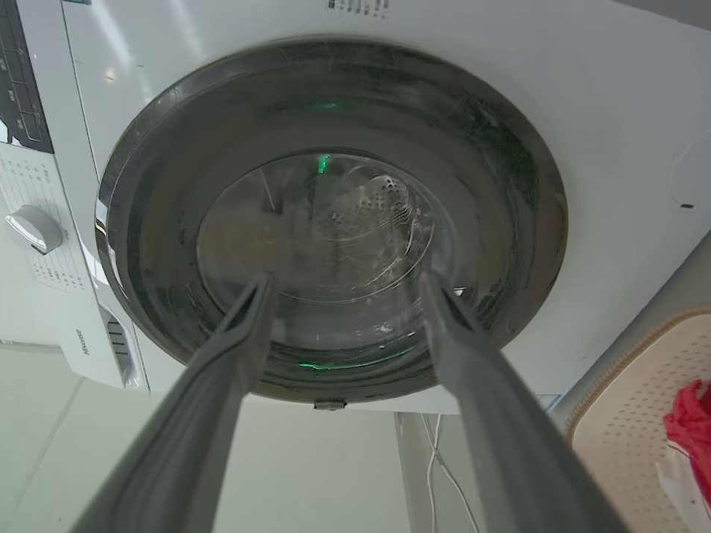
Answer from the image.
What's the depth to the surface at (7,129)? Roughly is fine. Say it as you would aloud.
thirty-four centimetres
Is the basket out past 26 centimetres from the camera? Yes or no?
yes
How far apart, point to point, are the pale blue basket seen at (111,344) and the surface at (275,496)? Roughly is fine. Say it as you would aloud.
pale blue basket not found
